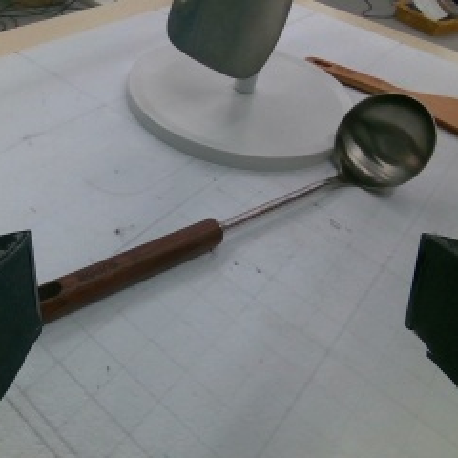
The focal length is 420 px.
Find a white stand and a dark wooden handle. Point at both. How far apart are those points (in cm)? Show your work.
White stand: pixel (256, 123), depth ≈ 34.0 cm
Dark wooden handle: pixel (121, 271), depth ≈ 22.1 cm
Offset across the image ≈ 14.4 cm
Depth offset = 34.0 − 22.1 = 11.9 cm
Straight-line distance = √(offset across the image² + depth offset²) = √(14.4² + 11.9²) = 18.7 cm
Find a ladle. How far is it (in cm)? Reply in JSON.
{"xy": [388, 130], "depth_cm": 29.8}
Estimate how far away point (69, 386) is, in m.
0.190
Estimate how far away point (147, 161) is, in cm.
30.9
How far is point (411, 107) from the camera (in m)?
0.290
